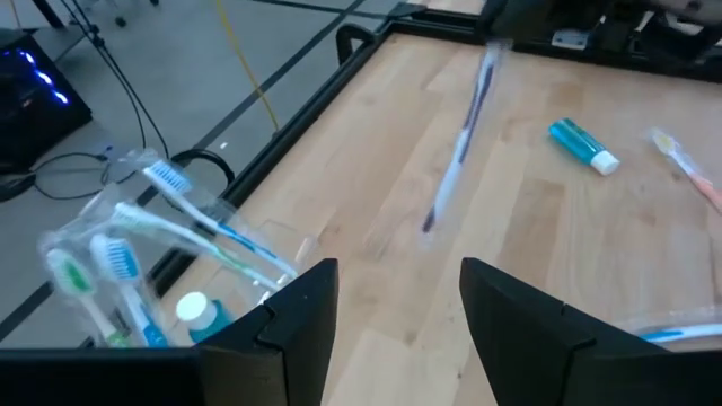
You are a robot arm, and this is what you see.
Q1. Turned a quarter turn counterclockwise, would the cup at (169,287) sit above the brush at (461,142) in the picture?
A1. no

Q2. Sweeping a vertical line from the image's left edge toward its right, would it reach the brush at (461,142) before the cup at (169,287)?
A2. no

